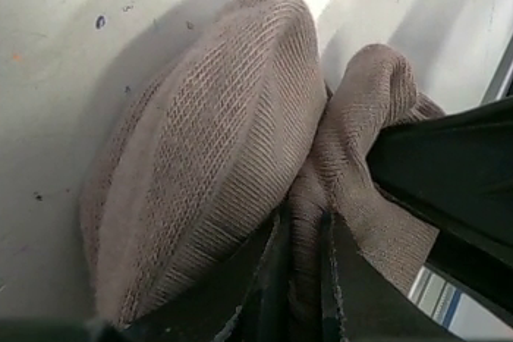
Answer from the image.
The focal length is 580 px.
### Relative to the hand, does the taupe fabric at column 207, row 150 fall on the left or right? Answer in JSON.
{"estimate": "left"}

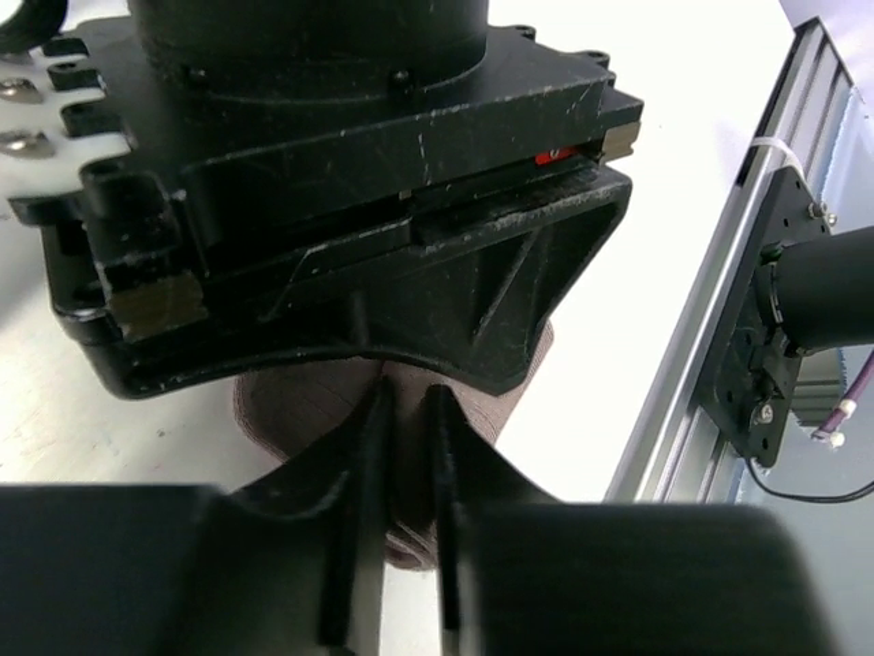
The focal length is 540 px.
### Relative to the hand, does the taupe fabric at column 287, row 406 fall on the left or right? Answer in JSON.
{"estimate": "left"}

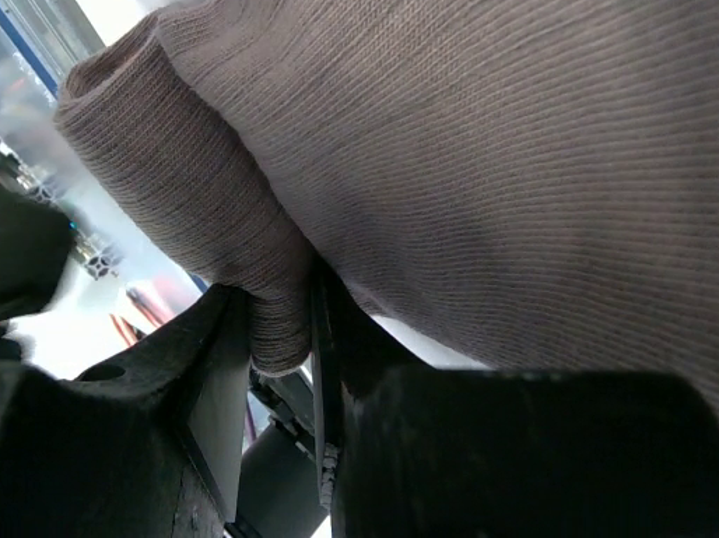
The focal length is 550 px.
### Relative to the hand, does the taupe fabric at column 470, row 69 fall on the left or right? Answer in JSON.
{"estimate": "right"}

